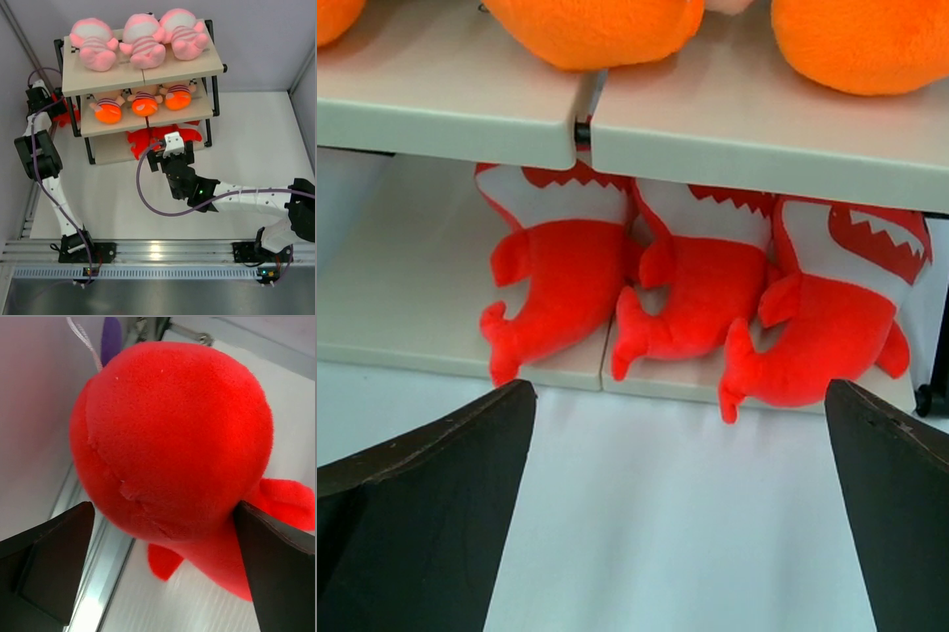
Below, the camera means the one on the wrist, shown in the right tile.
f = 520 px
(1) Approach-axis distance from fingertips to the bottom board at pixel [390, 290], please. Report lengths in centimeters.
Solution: Roughly 19.0cm.
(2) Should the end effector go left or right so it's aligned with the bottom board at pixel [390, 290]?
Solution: Left.
